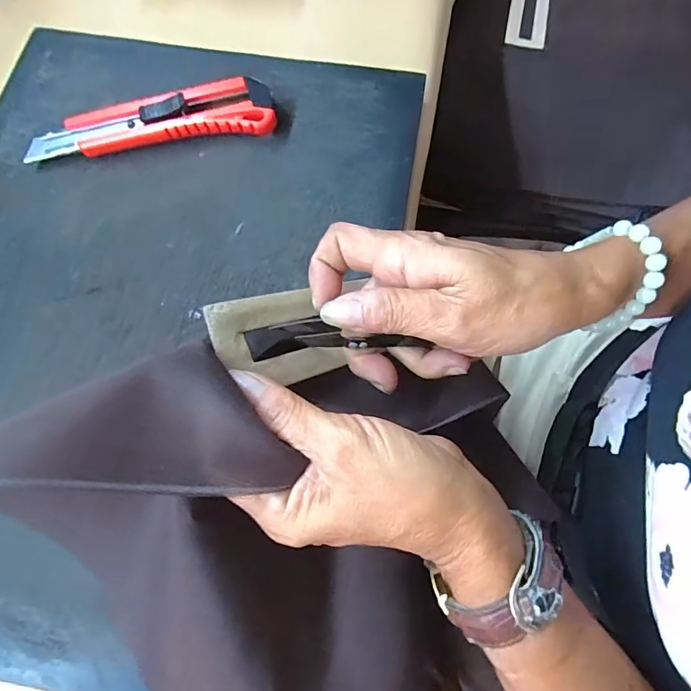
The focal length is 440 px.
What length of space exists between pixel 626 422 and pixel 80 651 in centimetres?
31.4

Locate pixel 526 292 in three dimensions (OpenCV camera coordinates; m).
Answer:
(0.071, -0.021, 0.173)

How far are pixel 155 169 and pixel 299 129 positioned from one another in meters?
0.098

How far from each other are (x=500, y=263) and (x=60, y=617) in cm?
26.7

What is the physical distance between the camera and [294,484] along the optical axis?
0.552ft

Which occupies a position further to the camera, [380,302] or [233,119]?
[233,119]

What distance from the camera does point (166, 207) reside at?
27.9 centimetres

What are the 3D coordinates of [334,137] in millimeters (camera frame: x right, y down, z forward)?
(-7, -141, 297)

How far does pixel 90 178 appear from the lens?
282 mm

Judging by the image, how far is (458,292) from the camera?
0.174m

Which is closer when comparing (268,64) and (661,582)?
(661,582)

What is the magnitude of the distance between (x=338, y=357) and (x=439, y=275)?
0.216ft

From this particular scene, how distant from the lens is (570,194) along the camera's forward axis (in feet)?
1.623

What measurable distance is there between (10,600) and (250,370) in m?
0.177

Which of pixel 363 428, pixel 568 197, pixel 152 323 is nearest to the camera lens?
pixel 363 428

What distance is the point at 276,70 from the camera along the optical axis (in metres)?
0.310

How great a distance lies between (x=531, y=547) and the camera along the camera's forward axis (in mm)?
179

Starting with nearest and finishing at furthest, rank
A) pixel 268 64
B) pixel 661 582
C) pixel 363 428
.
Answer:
pixel 363 428 < pixel 661 582 < pixel 268 64

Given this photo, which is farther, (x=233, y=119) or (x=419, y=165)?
(x=419, y=165)

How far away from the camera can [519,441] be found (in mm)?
341

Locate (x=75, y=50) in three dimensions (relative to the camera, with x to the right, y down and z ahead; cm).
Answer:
(-19.4, -21.3, 31.7)

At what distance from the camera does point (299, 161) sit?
29.3cm

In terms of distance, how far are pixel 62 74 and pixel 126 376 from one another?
28.5cm
